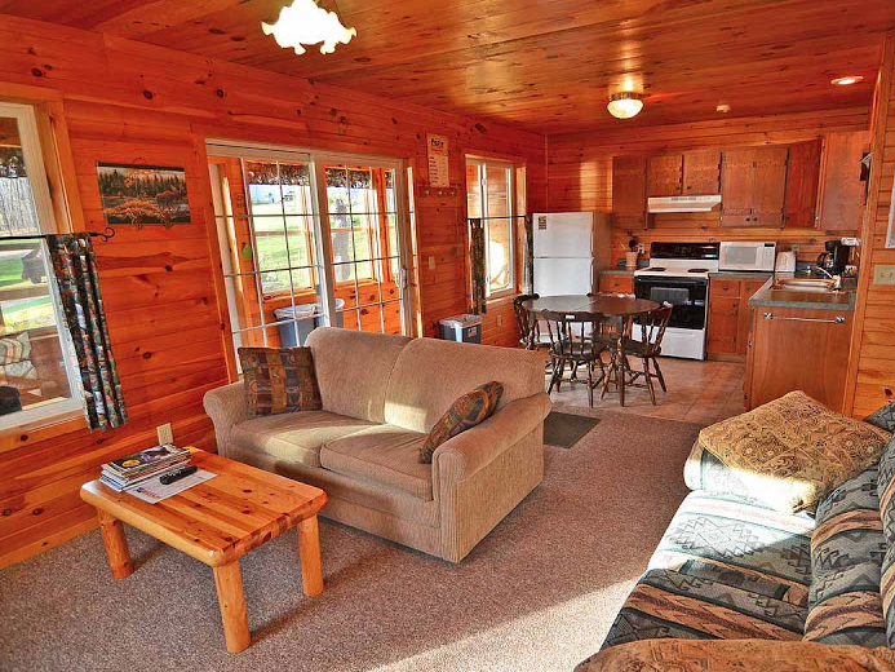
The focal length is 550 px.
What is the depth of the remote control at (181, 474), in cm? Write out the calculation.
Opposite edges: (160, 482), (197, 467)
Actual size across the view ≈ 18.1 cm
Apparent size = sqrt((197 - 160)^2 + (482 - 467)^2) = 40 px
Distance = focal length * actual size / apparent size = 550 * 18.1 / 40 = 248.9 cm
